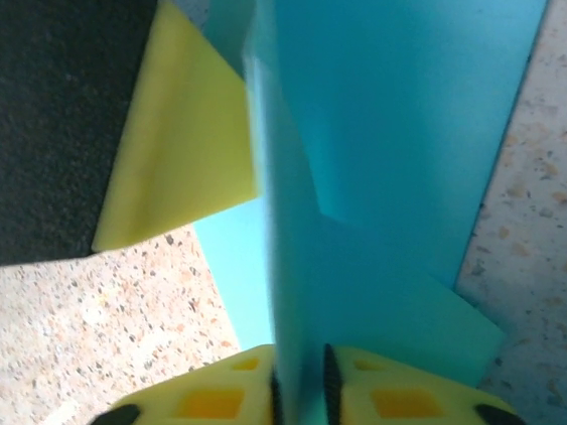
(1) What is the distance between pixel x=242, y=133 and pixel x=300, y=136, measured point to point? (Unit: centimetres) Reply in plain English.
Solution: A straight line from pixel x=242, y=133 to pixel x=300, y=136 would be 3.4 centimetres long.
(2) From this vantage point, how far off is pixel x=196, y=213? (Unit: centimetres) Reply in plain English.
Solution: The range from the camera to pixel x=196, y=213 is 7.0 centimetres.
(3) What is the distance between the camera and pixel x=399, y=157? (Unit: centimetres) Reply in plain English.
Solution: The depth of pixel x=399, y=157 is 9.0 centimetres.
(4) Range to pixel x=401, y=211? (Unit: centimetres) Reply in plain English.
Solution: Pixel x=401, y=211 is at a depth of 9.0 centimetres.
